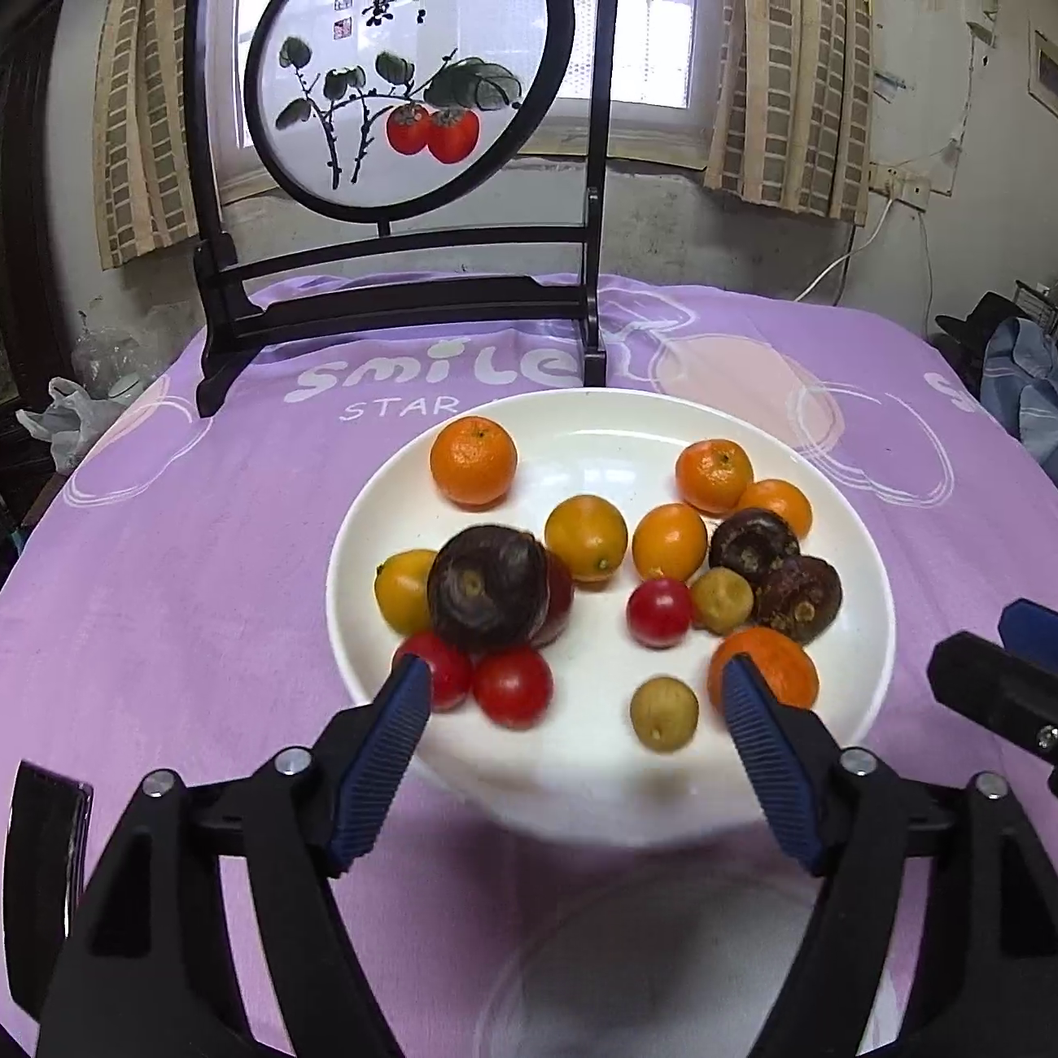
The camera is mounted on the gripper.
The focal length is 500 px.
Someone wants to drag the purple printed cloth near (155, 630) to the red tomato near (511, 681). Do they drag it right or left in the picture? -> right
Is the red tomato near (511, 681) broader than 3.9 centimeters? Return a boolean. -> False
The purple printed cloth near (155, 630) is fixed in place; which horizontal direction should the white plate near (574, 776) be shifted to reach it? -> left
